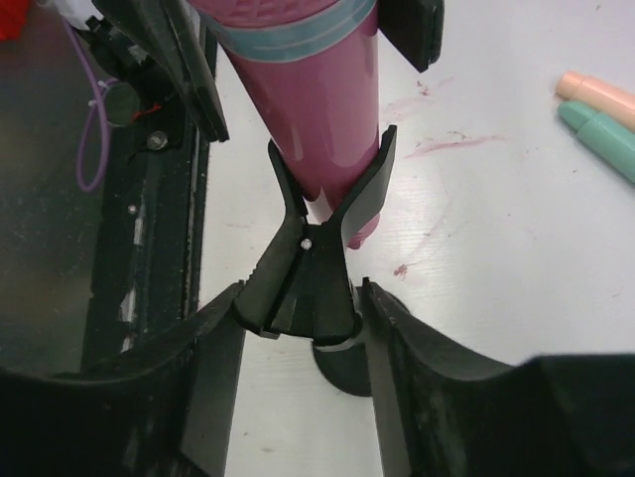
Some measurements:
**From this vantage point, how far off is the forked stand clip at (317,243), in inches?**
4.8 in

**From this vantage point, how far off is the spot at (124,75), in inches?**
19.0 in

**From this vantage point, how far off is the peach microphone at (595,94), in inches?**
16.1 in

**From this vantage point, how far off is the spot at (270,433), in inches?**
15.5 in

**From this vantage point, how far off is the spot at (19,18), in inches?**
26.5 in

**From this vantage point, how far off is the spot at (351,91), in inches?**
3.7 in

